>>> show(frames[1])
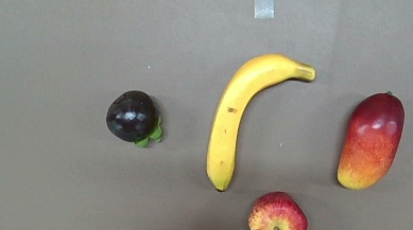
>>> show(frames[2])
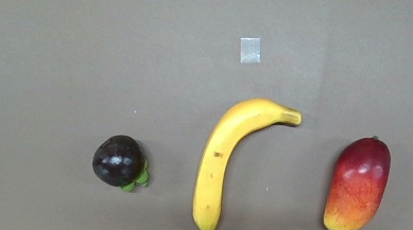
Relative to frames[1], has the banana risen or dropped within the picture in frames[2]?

dropped

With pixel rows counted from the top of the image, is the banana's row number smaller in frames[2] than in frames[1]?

no

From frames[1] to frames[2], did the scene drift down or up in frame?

down

